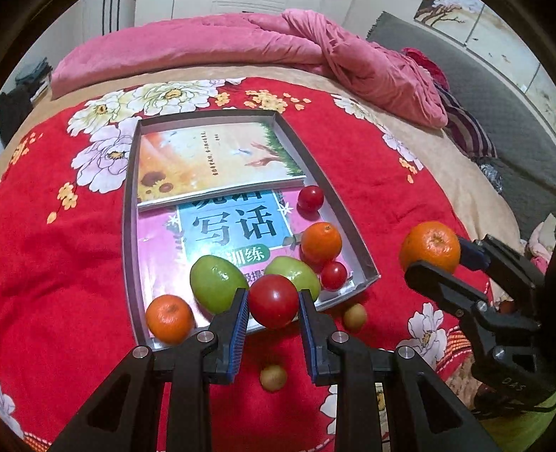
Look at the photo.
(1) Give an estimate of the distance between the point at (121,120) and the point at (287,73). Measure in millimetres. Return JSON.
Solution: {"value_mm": 500}
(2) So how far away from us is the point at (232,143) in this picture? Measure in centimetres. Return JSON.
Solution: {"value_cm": 28.5}
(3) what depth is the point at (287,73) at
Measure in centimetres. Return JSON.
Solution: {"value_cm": 55.2}
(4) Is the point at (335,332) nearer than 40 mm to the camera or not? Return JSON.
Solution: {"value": false}
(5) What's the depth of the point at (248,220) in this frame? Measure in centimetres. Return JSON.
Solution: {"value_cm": 23.1}
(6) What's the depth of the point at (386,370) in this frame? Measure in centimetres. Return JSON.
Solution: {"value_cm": 5.9}
